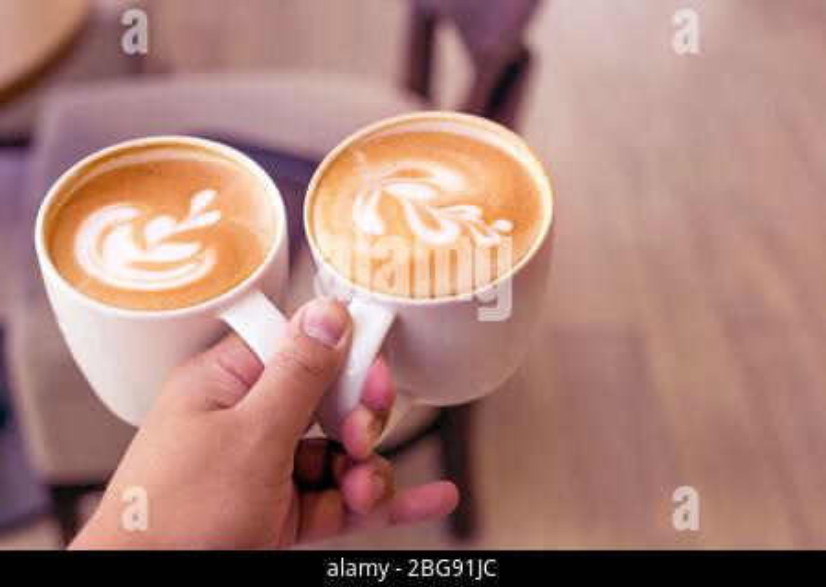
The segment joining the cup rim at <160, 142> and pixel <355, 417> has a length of 139 mm.
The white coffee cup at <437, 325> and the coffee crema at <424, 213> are 58 mm apart.
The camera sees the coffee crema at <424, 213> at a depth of 595 mm.
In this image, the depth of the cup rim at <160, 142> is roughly 609 mm.
